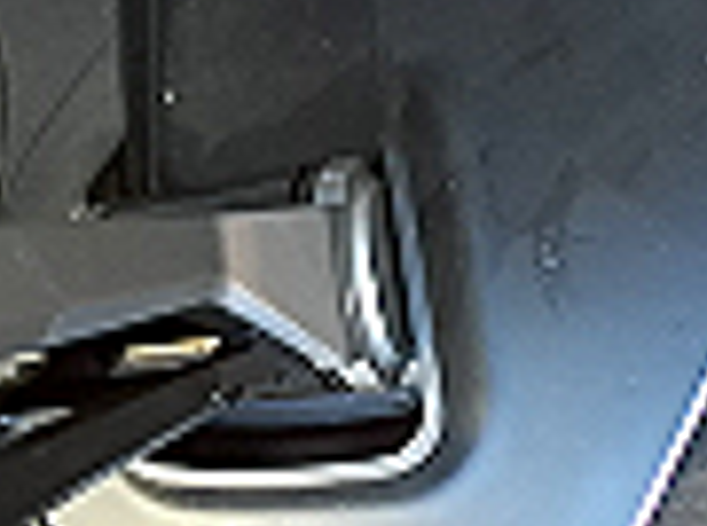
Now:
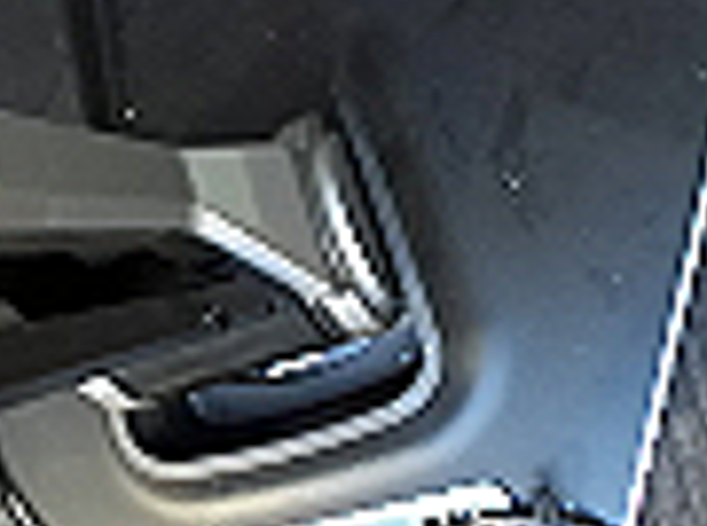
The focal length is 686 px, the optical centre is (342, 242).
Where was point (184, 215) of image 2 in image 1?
[210, 286]
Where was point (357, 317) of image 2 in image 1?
[364, 380]
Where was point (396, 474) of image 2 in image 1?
[378, 521]
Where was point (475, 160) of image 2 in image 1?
[513, 229]
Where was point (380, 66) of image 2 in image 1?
[435, 109]
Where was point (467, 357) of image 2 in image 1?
[467, 425]
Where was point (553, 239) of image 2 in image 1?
[577, 326]
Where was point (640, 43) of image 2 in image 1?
out of view
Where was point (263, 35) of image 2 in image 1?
[318, 42]
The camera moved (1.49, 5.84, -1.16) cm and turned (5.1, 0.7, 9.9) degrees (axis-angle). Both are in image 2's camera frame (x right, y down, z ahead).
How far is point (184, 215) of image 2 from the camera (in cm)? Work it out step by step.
Match in image 1: (210, 286)
Lens distortion: small
Corrected for the turn = (210, 286) rotated by (-5.1, -0.7, -9.9) degrees = (215, 371)
Parallax in y = 371 - 215 = 156 px
Pixels from centre = 371 - 242 = 129 px
Depth = (focal length × move down - pixels from centre × move ahead) / parallax = (686 × 5.84 - 129 × (-1.16)) / 156 = (4006.24 - (-149.64)) / 156 = 4155.88 / 156 = 26.6 cm
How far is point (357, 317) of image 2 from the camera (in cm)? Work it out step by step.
Match in image 1: (364, 380)
Lens distortion: small
Corrected for the turn = (364, 380) rotated by (-5.1, -0.7, -9.9) degrees = (385, 439)
Parallax in y = 439 - 317 = 122 px
Pixels from centre = 439 - 242 = 197 px
Depth = (focal length × move down - pixels from centre × move ahead) / parallax = (686 × 5.84 - 197 × (-1.16)) / 122 = (4006.24 - (-228.52)) / 122 = 4234.76 / 122 = 34.7 cm
